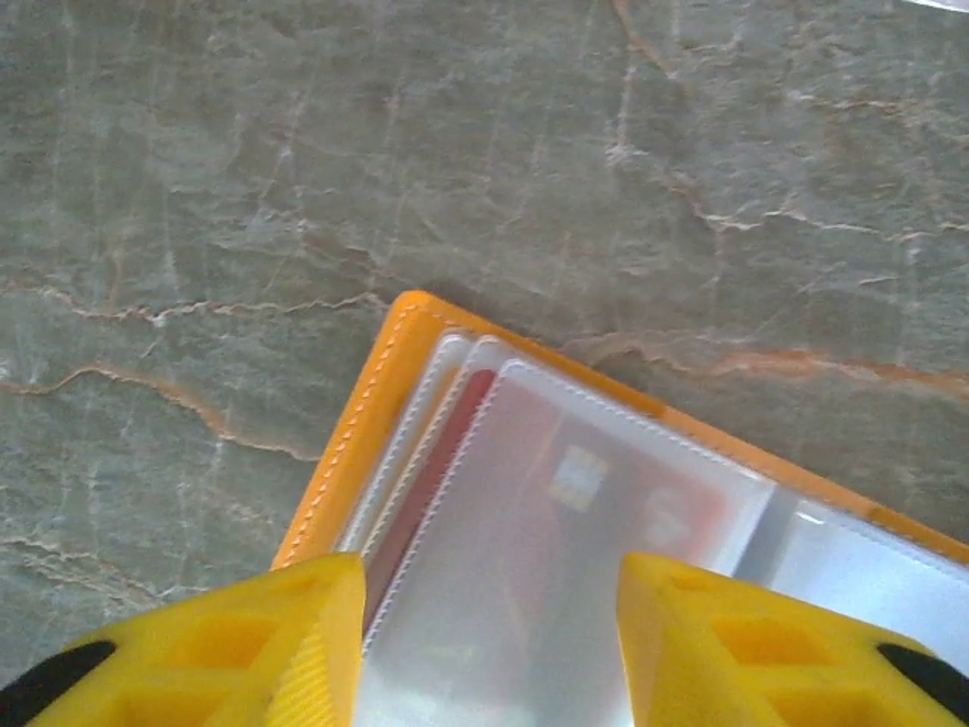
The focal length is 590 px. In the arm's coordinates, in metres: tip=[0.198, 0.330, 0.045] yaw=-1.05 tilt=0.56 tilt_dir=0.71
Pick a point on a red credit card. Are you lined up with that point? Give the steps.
Red credit card: at (636, 500)
Where the gripper would land: (507, 547)
Offset right in the image ≈ 0.025 m
Offset up in the image ≈ 0.010 m
Image right, in the arm's axes = (cos(yaw), sin(yaw)) = (cos(-1.05), sin(-1.05)) = (0.498, -0.867)
Image up, in the arm's axes = (-sin(yaw), cos(yaw)) = (0.867, 0.498)
Move = offset right * image right + offset up * image up = 0.025 * (0.498, -0.867) + 0.010 * (0.867, 0.498) = (0.021, -0.017) m
New position = tip + move = (0.198, 0.330) + (0.021, -0.017) = (0.219, 0.313) m
Length of the move = sqrt(0.021^2 + (-0.017)^2) = 0.027 m
Lined up (within 0.02 m)? 0.027 >= 0.02, so no
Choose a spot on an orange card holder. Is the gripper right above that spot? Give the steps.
Orange card holder: at (355, 438)
Where the gripper would land: (507, 547)
Offset right in the image ≈ -0.030 m
Offset up in the image ≈ 0.022 m
Image right, in the arm's axes = (cos(yaw), sin(yaw)) = (cos(-1.05), sin(-1.05)) = (0.498, -0.867)
Image up, in the arm's axes = (-sin(yaw), cos(yaw)) = (0.867, 0.498)
Move = offset right * image right + offset up * image up = -0.030 * (0.498, -0.867) + 0.022 * (0.867, 0.498) = (0.004, 0.037) m
New position = tip + move = (0.198, 0.330) + (0.004, 0.037) = (0.202, 0.367) m
Length of the move = sqrt(0.004^2 + 0.037^2) = 0.037 m
Lined up (within 0.02 m)? 0.037 >= 0.02, so no
